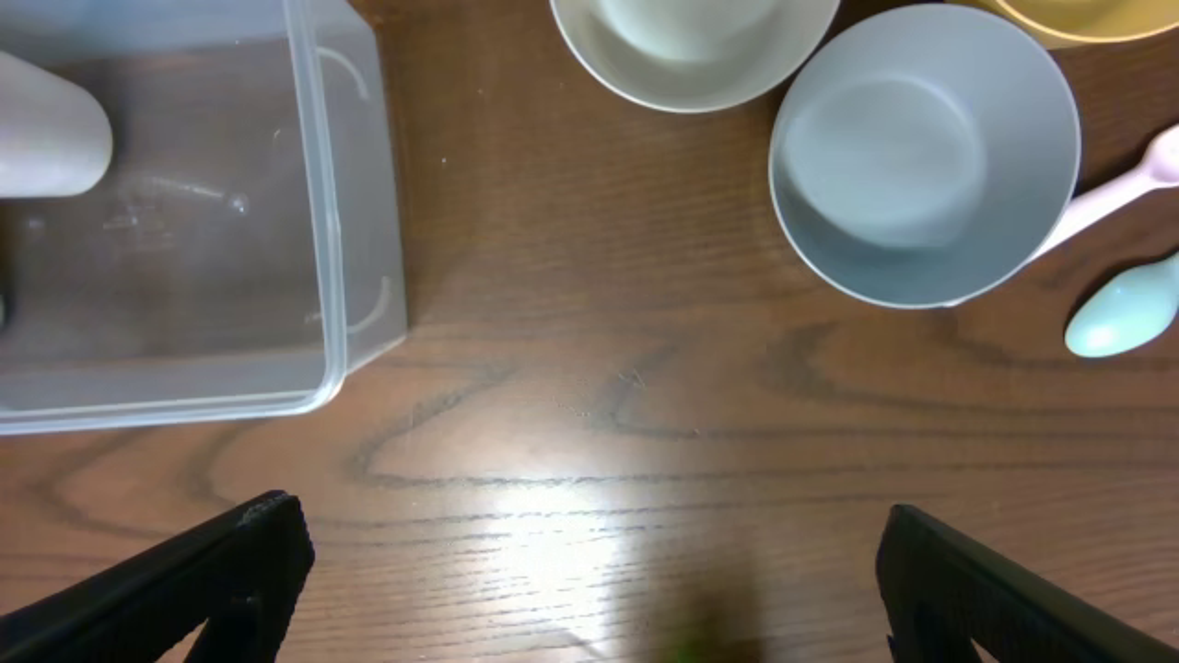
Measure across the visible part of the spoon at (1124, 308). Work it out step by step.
Real size: about 3.4 cm
Opposite edges: (1114, 276), (1137, 345)
Size in the image = sqrt((1137 - 1114)^2 + (345 - 276)^2) = 73 px
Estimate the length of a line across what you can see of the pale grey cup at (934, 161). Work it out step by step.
Real size: about 12.0 cm
Opposite edges: (796, 79), (1050, 231)
Size in the image = sqrt((1050 - 796)^2 + (231 - 79)^2) = 296 px
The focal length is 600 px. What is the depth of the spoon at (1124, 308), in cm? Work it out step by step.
Distance = focal length * real size / size in the image = 600 * 3.4 / 73 = 27.9 cm
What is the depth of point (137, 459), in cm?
33.7
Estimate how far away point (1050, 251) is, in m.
0.28
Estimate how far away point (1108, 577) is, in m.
0.30
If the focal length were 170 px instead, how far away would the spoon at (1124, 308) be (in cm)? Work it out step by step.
Distance = focal length * real size / size in the image = 170 * 3.4 / 73 = 7.9 cm
